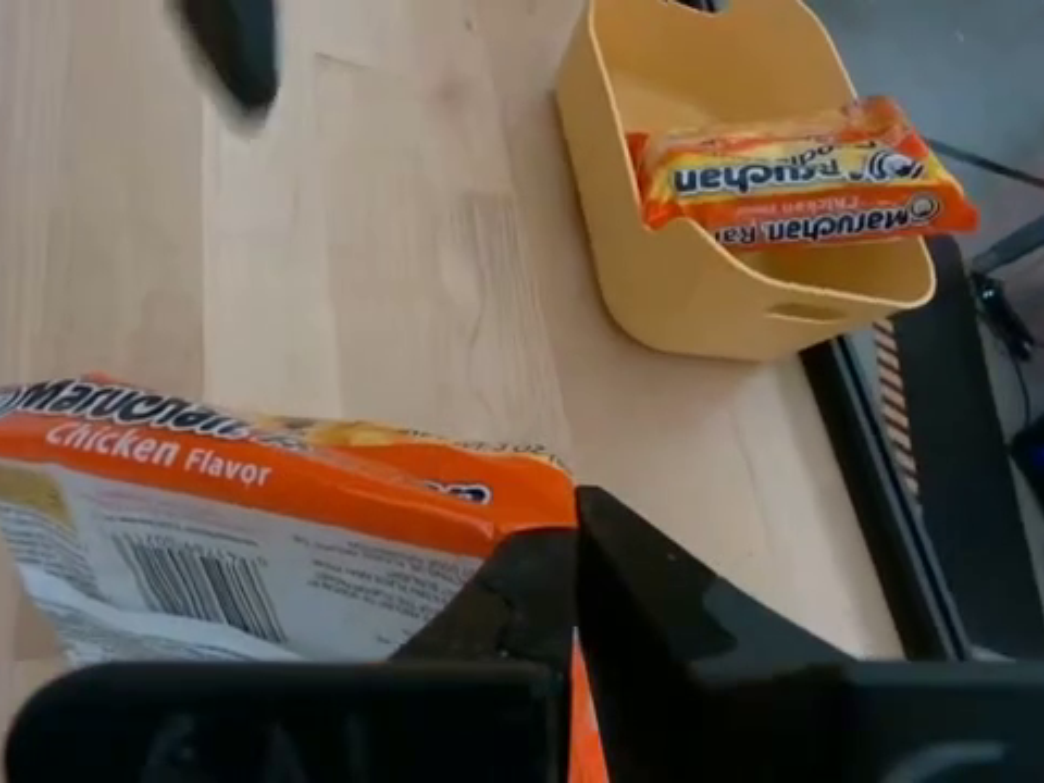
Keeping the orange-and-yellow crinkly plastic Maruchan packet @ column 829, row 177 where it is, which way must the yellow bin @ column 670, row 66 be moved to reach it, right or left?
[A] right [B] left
A

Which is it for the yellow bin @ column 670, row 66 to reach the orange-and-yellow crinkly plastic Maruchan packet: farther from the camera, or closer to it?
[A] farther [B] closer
B

